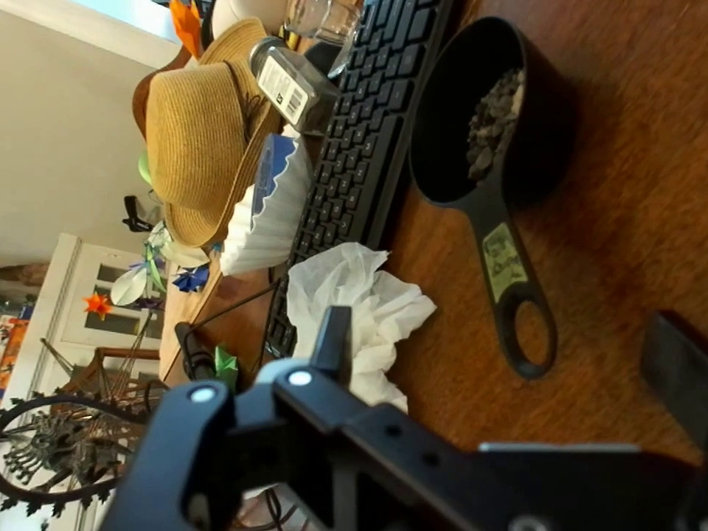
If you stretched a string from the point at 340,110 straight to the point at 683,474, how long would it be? 39.5 cm
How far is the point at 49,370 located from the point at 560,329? 194.3 cm
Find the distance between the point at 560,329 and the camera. 21.2 cm
